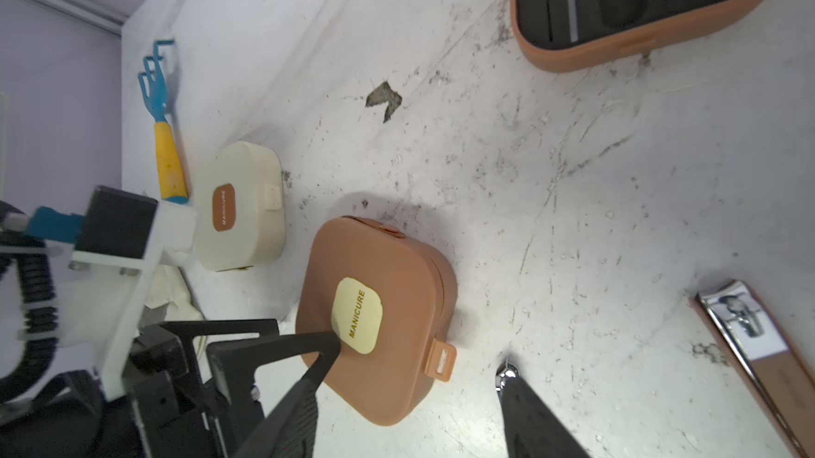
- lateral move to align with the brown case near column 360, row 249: left 0.031m
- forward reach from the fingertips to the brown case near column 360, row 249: 0.112m
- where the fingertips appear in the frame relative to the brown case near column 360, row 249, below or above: below
